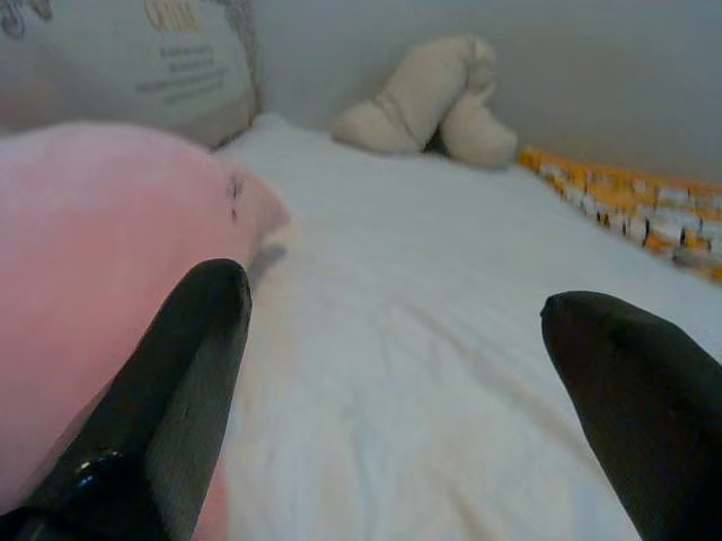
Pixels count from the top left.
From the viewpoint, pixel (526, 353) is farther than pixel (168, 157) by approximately 8.7 cm.
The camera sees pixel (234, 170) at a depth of 41.6 cm.
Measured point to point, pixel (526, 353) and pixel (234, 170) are 32.9 cm apart.
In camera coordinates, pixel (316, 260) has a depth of 54.3 cm.
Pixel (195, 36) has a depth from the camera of 79.4 cm.
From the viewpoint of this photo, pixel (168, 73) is 67.7 cm away.
